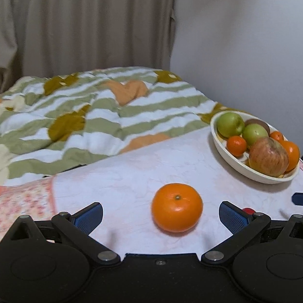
Camera distance of the orange at column 177, row 207 (metres)? 0.180
Camera distance of the spot at pixel column 264, row 237 (metres)? 0.080
Roughly how far is the spot at pixel column 264, row 237 from the orange at column 177, row 207 in the actual scene (metres)? 0.107
Of the two, the spot at pixel column 61, row 232 and the spot at pixel column 283, row 33, which one is farther back? spot at pixel column 283, row 33
